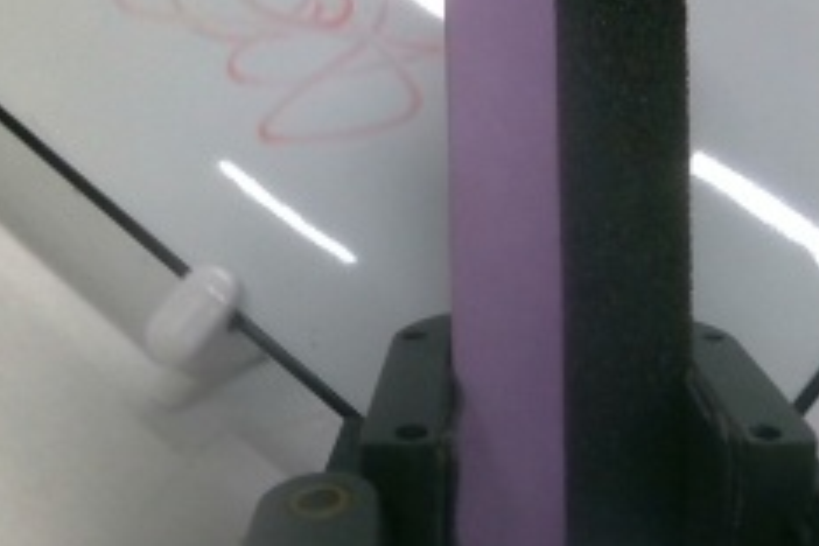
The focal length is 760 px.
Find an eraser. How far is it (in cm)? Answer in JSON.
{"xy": [565, 243], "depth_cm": 7.5}
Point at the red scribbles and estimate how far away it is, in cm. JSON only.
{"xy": [260, 33], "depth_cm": 16.3}
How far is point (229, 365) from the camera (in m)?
0.181
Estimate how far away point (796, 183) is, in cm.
14.5
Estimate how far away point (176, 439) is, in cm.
16.7
